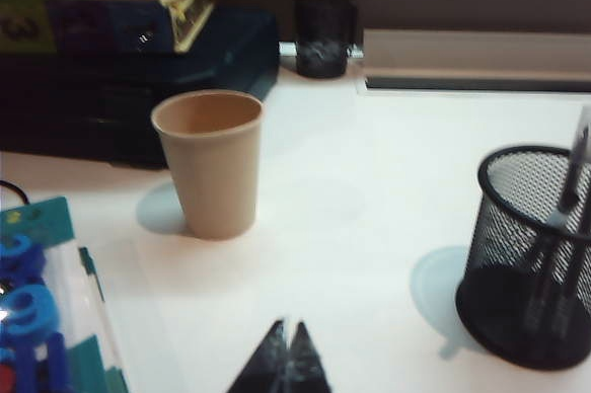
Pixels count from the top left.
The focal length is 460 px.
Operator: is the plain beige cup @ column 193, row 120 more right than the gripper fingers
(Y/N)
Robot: N
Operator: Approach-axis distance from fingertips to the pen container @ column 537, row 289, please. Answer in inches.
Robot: about 4.5 in
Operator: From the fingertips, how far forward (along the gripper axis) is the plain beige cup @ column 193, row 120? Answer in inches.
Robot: about 10.0 in
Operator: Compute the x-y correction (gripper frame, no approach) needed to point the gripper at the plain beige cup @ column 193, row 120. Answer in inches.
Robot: 3.9 in to the left, 2.6 in down
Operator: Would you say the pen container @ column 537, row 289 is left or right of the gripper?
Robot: right
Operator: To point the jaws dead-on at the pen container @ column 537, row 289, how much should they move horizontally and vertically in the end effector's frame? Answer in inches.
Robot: 4.5 in to the right, 3.9 in down
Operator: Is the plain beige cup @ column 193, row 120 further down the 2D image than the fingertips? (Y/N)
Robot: N
